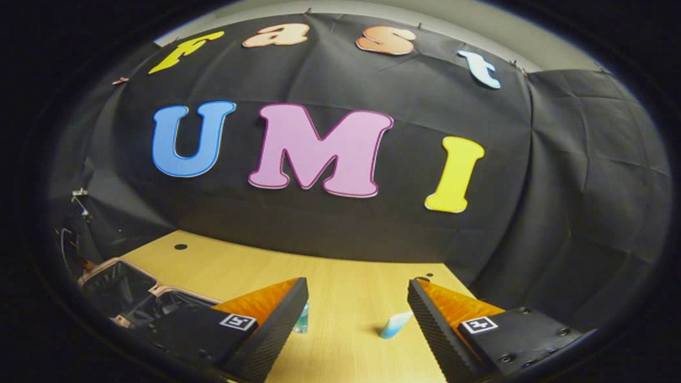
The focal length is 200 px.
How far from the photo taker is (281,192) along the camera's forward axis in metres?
0.583

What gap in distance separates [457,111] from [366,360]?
805 millimetres

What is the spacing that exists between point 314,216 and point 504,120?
841 mm

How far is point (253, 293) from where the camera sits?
0.346ft

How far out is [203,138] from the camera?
1.662 ft

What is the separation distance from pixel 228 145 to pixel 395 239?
0.655 metres

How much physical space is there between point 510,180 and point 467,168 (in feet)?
0.874

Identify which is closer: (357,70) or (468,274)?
(357,70)

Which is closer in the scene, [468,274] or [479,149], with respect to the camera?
[479,149]

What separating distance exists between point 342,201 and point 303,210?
0.126m

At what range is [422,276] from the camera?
60.9 centimetres

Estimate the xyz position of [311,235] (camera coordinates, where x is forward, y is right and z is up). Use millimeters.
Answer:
(635, -95, -160)

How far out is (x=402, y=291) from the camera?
1.666 feet

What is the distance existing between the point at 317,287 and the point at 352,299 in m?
0.105

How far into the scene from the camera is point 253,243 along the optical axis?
645mm

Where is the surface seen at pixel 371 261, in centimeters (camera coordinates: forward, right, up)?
(68.1, 10.9, -28.8)

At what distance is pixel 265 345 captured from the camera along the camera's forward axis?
5.5 centimetres

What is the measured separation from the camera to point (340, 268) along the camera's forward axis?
0.628 meters

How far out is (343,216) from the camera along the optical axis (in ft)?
2.014

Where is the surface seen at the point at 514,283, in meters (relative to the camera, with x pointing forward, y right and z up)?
(0.499, 0.757, -0.427)
